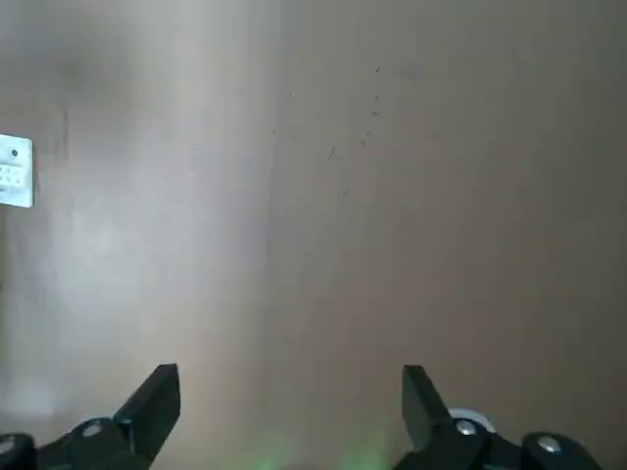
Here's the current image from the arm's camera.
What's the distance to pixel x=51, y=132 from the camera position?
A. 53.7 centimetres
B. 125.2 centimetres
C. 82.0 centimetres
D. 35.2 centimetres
A
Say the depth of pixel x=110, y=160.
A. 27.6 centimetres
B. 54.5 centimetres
B
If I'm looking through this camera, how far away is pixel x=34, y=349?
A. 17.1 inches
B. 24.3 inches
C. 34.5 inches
B
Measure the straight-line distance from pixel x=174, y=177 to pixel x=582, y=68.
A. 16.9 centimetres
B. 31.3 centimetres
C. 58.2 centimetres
C
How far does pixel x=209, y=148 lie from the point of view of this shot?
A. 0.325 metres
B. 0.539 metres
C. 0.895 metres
B
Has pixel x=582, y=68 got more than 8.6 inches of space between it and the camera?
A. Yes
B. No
A
